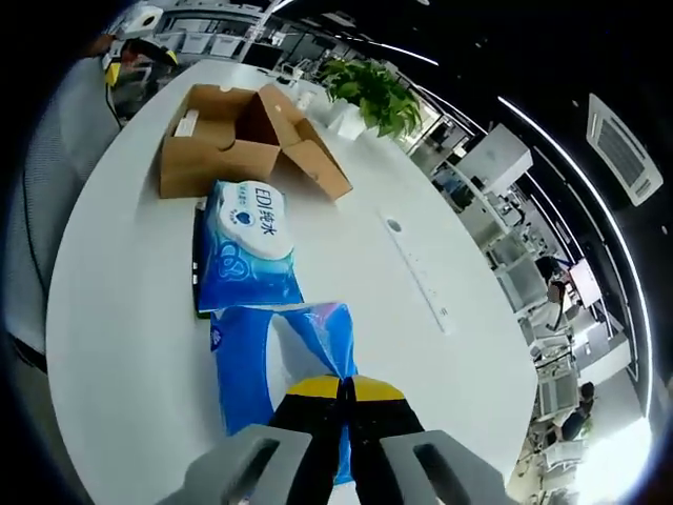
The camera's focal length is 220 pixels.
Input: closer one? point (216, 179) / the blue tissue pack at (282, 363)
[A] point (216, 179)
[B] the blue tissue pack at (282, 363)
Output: [B]
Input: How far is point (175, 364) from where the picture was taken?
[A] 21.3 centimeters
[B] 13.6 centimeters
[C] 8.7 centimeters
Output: [B]
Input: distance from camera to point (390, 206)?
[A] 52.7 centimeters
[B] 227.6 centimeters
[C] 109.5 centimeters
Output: [A]
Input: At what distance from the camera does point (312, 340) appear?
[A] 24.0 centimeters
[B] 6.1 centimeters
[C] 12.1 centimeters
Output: [C]
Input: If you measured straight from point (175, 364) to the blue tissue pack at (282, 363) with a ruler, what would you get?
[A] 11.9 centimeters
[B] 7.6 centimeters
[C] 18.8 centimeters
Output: [A]
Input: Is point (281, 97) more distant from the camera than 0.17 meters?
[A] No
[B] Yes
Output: [B]
